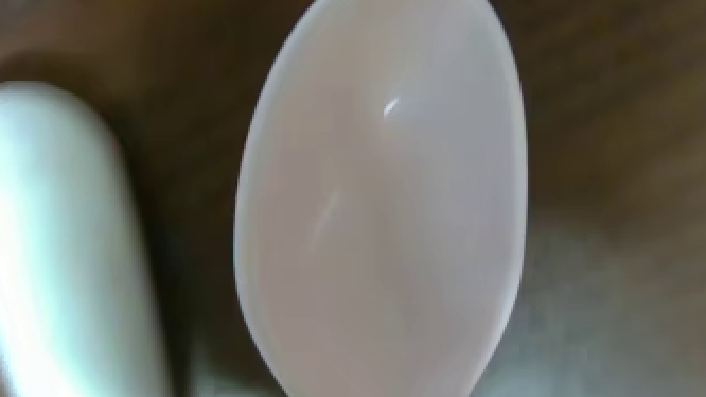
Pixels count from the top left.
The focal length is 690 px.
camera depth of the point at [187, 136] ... 86 millimetres
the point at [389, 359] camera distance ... 84 millimetres
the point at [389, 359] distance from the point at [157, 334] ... 31 millimetres
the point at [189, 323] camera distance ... 92 millimetres
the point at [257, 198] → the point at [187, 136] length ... 14 millimetres
